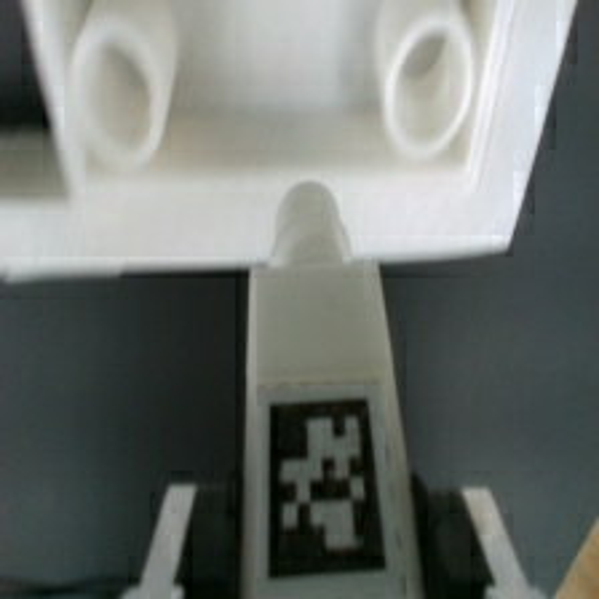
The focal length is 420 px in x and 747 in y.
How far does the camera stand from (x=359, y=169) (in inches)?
6.92

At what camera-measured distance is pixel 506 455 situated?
312 mm

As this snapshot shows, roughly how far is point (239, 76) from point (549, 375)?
0.23 metres

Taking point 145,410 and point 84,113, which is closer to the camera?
point 84,113

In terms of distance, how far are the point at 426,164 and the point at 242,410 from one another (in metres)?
0.16

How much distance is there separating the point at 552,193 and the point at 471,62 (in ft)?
0.30

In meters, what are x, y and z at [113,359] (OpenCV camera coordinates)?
(-0.115, 0.022, 0.256)

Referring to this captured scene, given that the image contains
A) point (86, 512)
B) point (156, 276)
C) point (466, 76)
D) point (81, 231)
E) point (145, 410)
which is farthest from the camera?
point (86, 512)

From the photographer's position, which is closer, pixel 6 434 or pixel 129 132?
pixel 129 132

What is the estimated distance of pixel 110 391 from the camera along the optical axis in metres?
0.27

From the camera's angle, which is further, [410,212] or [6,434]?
[6,434]

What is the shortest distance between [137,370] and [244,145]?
128mm

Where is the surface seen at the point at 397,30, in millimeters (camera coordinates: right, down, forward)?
(35, -55, 157)

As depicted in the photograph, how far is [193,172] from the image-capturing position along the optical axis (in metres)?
0.17

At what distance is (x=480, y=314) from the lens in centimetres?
25.2

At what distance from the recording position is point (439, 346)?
26.2 centimetres

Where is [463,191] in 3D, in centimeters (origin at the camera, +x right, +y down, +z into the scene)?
(6.8, -2.5, 17.9)

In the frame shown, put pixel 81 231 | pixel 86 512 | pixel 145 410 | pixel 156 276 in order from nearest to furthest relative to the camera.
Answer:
pixel 81 231 < pixel 156 276 < pixel 145 410 < pixel 86 512

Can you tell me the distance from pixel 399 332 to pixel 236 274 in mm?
100

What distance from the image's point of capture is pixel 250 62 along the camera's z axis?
0.18 meters

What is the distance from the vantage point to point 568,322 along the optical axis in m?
0.26

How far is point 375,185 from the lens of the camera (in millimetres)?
177

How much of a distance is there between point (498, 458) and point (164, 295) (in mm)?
244
